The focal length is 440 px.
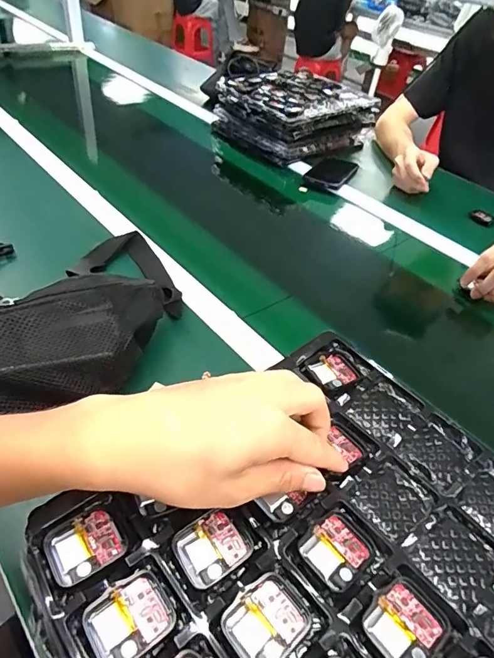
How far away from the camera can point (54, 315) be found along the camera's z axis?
438 millimetres

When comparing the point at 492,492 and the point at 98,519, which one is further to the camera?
the point at 492,492

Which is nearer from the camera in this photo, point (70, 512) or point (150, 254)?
point (70, 512)

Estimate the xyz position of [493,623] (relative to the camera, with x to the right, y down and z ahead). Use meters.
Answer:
(0.140, 0.167, 0.251)

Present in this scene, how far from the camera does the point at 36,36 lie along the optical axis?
6.915 ft

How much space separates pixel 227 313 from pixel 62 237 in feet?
1.731

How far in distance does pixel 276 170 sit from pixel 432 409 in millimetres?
755

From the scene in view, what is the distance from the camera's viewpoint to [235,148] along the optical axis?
102.6 centimetres

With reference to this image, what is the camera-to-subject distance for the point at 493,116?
1.037 metres

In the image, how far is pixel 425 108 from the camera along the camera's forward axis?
1.128 metres

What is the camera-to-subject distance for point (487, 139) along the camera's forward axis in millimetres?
1066

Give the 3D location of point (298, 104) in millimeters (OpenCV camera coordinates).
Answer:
(110, -478, 942)

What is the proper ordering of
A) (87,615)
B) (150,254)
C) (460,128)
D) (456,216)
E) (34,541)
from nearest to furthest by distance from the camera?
(87,615) → (34,541) → (150,254) → (456,216) → (460,128)

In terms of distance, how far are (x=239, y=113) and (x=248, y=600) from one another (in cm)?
99.2

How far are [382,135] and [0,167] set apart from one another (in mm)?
871

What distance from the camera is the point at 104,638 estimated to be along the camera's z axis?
0.763 ft

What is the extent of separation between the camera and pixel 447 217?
87.8 centimetres

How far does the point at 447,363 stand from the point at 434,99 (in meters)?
0.745

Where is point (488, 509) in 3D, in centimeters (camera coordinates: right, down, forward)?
(16.6, 12.4, 30.4)

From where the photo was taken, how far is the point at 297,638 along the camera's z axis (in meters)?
0.235

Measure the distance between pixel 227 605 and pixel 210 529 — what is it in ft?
0.141

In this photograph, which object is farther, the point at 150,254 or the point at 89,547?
the point at 150,254

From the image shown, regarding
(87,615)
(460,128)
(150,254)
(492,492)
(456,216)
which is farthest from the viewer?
(460,128)
